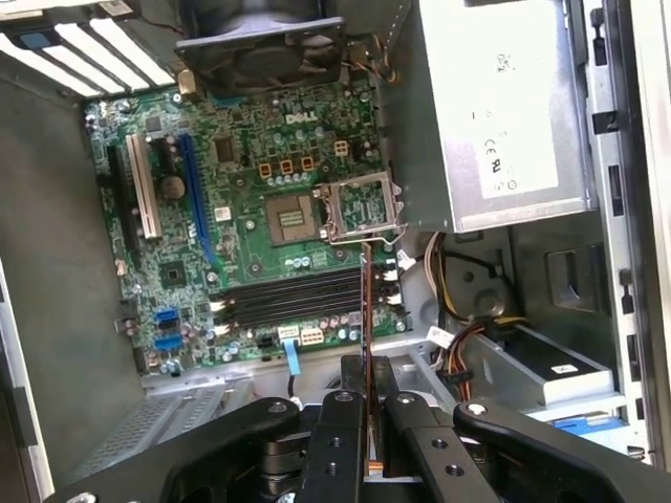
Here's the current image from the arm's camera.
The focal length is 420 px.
Q1. Estimate the distance from the camera to the point at <68, 59>. Reply in plain English.
A1. The point at <68, 59> sits about 27.8 centimetres away.

Q2. The point at <222, 135>: less than 10 centimetres from camera? Write 1 for yes and 0 for no.
A2. 0

Q3. Tell me how far into the scene the point at <79, 453> sits, measured from the camera. Reply in plain English.
A3. The point at <79, 453> sits about 27.6 centimetres away.

Q4. Need the closer of the point at <518, 188> and the point at <287, 369> to the camera. Reply in plain English.
A4. The point at <518, 188>, by the look of it.

Q5. For the log: distance between the point at <207, 40> and the point at <79, 453>? Reply in plain English.
A5. Approximately 27.4 centimetres.

Q6. Estimate how far from the lens the point at <207, 40> is. Reply in plain English.
A6. Roughly 21.3 centimetres.

